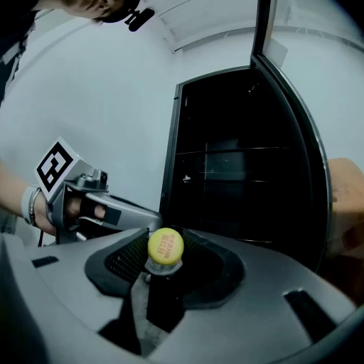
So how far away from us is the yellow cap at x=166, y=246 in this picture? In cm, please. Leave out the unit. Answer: 8.2
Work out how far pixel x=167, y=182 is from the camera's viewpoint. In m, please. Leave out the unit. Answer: 0.321
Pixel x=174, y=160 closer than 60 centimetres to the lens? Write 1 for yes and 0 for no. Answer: 1
